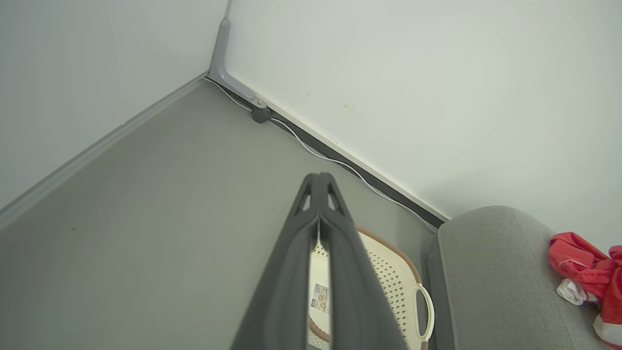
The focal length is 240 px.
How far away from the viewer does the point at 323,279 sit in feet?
1.73

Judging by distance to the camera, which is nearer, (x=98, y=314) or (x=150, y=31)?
(x=98, y=314)

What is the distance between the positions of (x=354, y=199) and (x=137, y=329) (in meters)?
0.58

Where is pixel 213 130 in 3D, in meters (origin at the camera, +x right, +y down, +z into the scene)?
(-0.257, -0.102, 0.625)

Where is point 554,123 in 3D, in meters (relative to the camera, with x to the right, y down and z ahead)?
(0.614, -0.115, 0.564)

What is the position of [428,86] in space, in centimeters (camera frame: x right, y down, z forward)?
(29.7, -20.7, 58.9)

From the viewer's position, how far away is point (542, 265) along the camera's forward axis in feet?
1.48

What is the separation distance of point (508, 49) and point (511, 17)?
66 mm

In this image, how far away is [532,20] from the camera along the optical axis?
45.2cm

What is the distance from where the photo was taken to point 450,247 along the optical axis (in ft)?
2.06

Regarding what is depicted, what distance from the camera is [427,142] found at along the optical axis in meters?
0.69

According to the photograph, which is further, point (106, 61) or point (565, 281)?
point (565, 281)

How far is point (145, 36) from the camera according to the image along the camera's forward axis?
0.37 metres

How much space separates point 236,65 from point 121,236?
20.04 inches

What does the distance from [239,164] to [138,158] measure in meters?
0.21

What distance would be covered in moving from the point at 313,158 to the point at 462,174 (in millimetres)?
468

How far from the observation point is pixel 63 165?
0.35 meters

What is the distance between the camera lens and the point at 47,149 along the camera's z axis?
30.8 cm

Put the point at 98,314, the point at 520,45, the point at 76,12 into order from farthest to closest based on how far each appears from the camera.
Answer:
the point at 520,45
the point at 98,314
the point at 76,12

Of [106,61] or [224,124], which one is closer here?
[106,61]

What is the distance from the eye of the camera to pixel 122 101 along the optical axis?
1.317 ft

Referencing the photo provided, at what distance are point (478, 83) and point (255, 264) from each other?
658 millimetres

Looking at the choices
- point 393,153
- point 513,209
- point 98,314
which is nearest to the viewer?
point 98,314
